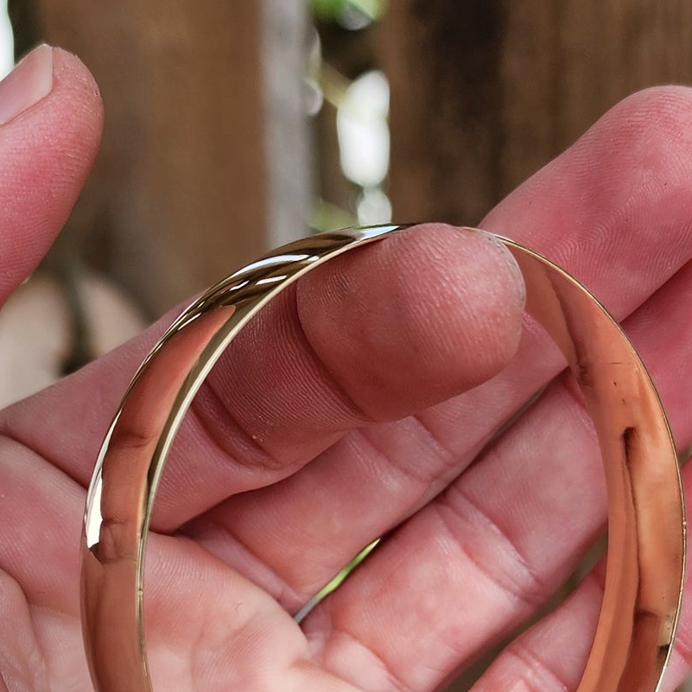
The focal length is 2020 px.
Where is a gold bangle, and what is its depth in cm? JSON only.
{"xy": [618, 613], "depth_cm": 23.1}
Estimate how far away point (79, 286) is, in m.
0.270
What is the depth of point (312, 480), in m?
0.236
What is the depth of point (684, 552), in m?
0.223
